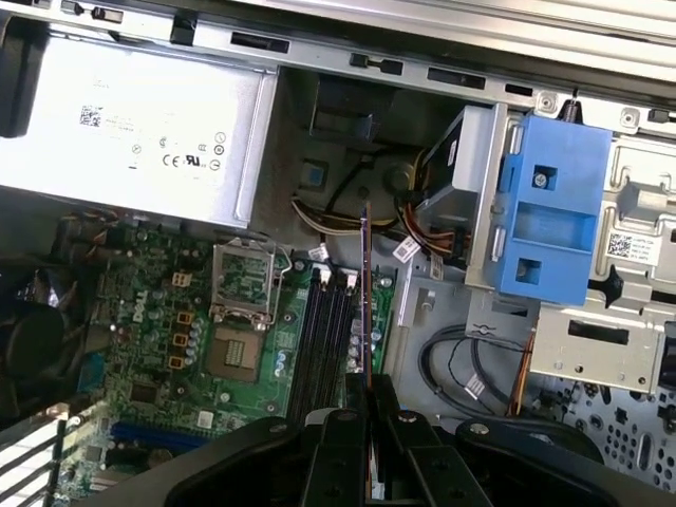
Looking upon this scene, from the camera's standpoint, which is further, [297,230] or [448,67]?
[297,230]

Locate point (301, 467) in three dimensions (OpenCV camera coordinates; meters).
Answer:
(-0.009, 0.053, 0.105)

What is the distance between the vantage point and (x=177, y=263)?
34.3cm

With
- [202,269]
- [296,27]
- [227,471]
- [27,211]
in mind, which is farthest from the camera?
[202,269]

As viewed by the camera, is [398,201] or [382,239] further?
[382,239]

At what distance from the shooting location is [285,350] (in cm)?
34.2

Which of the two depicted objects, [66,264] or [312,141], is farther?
[312,141]

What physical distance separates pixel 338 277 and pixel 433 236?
7.9 cm

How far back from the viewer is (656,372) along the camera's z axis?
7.68 inches

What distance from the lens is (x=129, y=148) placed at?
0.201 meters

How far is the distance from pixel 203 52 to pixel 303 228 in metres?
0.176

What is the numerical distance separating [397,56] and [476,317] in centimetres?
18.7

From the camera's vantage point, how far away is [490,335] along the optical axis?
0.973ft

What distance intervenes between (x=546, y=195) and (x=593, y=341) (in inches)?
2.87

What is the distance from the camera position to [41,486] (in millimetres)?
330

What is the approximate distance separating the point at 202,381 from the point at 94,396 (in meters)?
0.091

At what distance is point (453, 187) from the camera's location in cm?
19.9

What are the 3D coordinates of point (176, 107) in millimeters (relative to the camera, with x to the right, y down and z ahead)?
(-78, -73, 201)

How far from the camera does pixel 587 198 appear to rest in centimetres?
18.8

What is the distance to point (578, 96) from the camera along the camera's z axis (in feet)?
0.632

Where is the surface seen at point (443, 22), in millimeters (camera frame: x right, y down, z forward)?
(47, -105, 185)

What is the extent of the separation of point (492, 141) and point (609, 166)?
58 millimetres

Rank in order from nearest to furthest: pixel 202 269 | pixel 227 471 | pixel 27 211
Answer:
1. pixel 227 471
2. pixel 27 211
3. pixel 202 269
